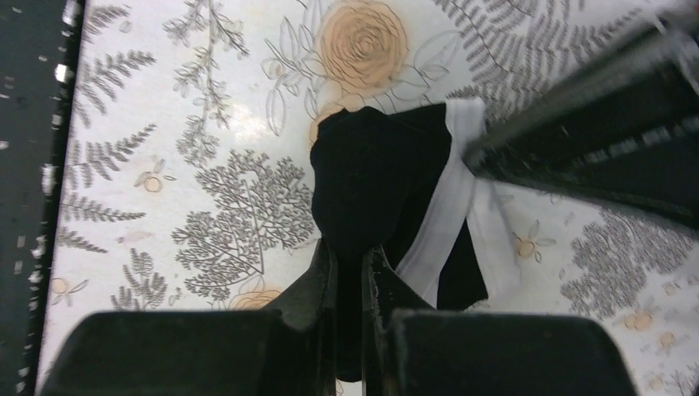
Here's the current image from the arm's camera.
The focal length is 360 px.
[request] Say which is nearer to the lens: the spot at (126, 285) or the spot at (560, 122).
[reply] spot at (560, 122)
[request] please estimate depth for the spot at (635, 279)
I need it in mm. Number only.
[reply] 205
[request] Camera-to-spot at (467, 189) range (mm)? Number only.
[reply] 174
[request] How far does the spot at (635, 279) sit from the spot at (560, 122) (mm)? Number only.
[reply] 139
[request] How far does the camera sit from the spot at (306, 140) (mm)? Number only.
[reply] 168
